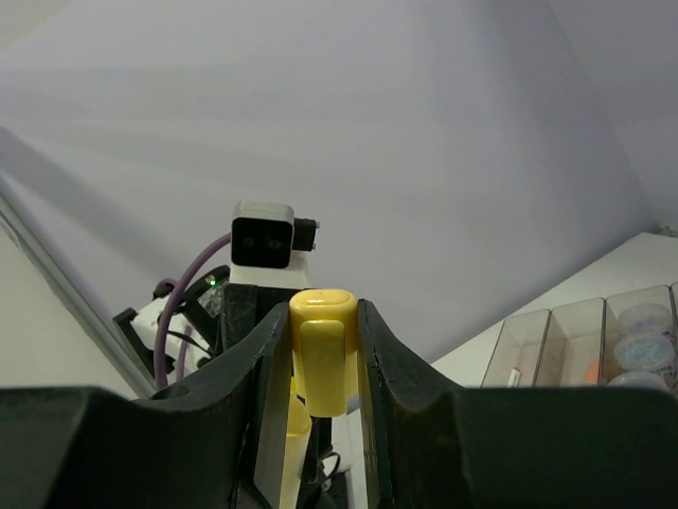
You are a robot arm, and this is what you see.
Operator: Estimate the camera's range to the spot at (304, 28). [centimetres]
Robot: 72.5 cm.
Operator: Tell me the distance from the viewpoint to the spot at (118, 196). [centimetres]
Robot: Around 76.4 cm.
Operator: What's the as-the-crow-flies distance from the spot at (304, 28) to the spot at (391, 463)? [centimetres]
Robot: That's roughly 79.6 cm.
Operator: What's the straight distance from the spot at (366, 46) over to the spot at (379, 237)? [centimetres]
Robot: Approximately 34.3 cm.
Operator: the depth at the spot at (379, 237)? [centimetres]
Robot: About 80.6 cm.
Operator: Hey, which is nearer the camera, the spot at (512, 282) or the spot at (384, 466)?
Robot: Going with the spot at (384, 466).
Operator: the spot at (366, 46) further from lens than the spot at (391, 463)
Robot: Yes
